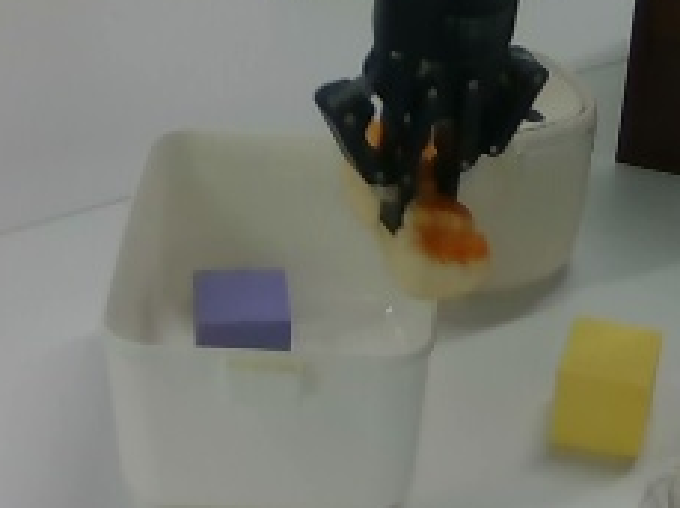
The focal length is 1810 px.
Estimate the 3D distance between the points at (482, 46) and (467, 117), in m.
0.064
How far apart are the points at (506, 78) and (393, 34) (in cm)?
9.2
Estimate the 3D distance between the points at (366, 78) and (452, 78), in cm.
4.8
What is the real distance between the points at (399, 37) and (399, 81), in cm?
3.1
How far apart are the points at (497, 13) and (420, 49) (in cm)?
4.3
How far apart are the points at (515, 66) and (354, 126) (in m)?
0.102
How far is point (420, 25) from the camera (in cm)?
90.9
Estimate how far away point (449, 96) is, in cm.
96.8
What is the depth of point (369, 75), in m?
0.941
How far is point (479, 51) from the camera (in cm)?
92.3
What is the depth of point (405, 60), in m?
0.936
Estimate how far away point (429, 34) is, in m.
0.911
